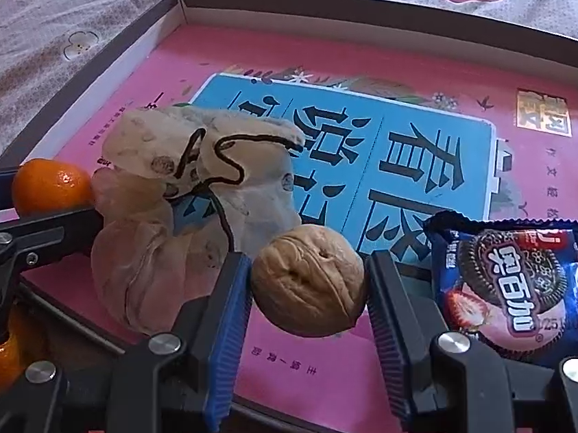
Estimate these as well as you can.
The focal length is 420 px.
1. To help someone find the blue cookie packet at (518,293), should I tell them to look left of the walnut in the image?
No.
2. To centre the blue cookie packet at (518,293) in a zoomed-in view, which direction should the view window pan, right or left?
Right.
